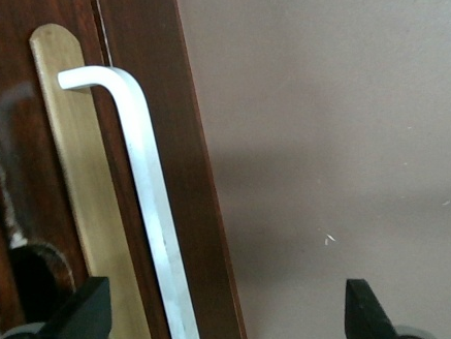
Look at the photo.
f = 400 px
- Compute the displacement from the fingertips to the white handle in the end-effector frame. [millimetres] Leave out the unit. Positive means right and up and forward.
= -44, +89, +6
